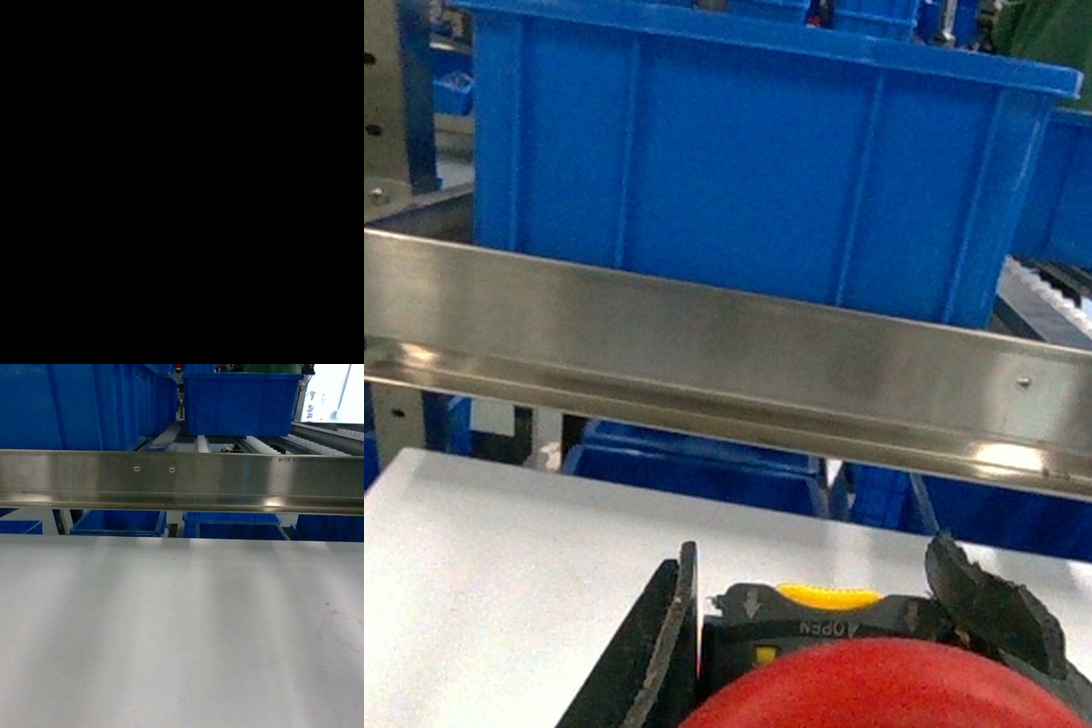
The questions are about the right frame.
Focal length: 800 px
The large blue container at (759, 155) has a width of 150 mm.
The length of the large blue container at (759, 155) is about 326 mm.
